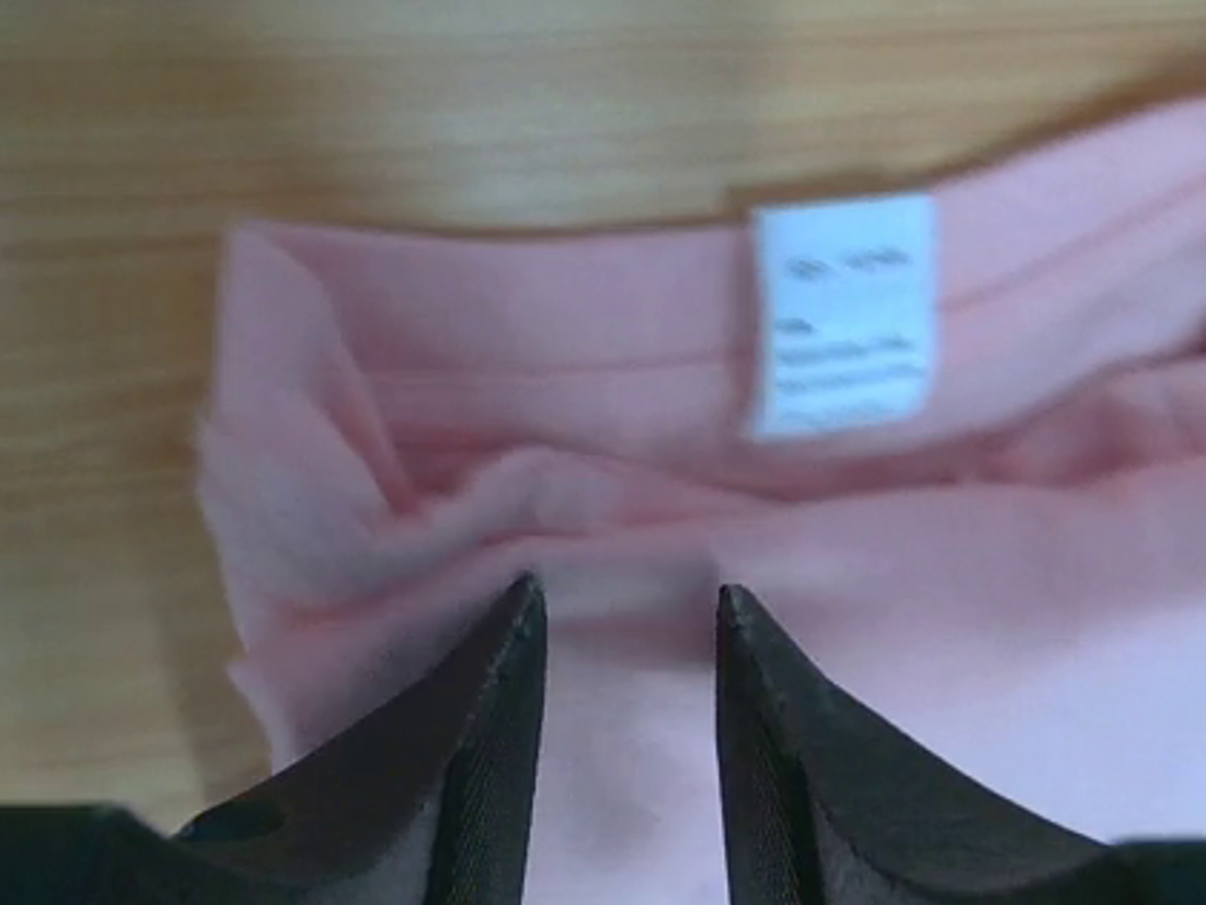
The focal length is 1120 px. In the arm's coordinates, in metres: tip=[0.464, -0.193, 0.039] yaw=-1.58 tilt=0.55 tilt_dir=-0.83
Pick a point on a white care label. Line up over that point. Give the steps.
White care label: at (849, 339)
Where the gripper would land: (611, 596)
Offset right in the image: about 0.039 m
Offset up in the image: about 0.029 m
Image right, in the arm's axes = (cos(yaw), sin(yaw)) = (cos(-1.58), sin(-1.58)) = (-0.009, -1.000)
Image up, in the arm's axes = (-sin(yaw), cos(yaw)) = (1.000, -0.009)
Move = offset right * image right + offset up * image up = 0.039 * (-0.009, -1.000) + 0.029 * (1.000, -0.009) = (0.029, -0.039) m
Goal = tip + move = (0.464, -0.193) + (0.029, -0.039) = (0.493, -0.232) m
Length of the move = sqrt(0.029^2 + (-0.039)^2) = 0.049 m
Lined up before the move (within 0.02 m)? 0.049 >= 0.02, so no
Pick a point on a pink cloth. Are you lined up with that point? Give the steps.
Pink cloth: at (1184, 542)
Where the gripper would land: (611, 596)
Offset right in the image: about 0.097 m
Offset up in the image: about -0.009 m (measured parallel to the ground, though from here the point appears above the landing spot)
Image right, in the arm's axes = (cos(yaw), sin(yaw)) = (cos(-1.58), sin(-1.58)) = (-0.009, -1.000)
Image up, in the arm's axes = (-sin(yaw), cos(yaw)) = (1.000, -0.009)
Move = offset right * image right + offset up * image up = 0.097 * (-0.009, -1.000) + (-0.009) * (1.000, -0.009) = (-0.010, -0.097) m
Goal = tip + move = (0.464, -0.193) + (-0.010, -0.097) = (0.454, -0.290) m
Length of the move = sqrt((-0.010)^2 + (-0.097)^2) = 0.098 m
Lined up (within 0.02 m)? 0.098 >= 0.02, so no
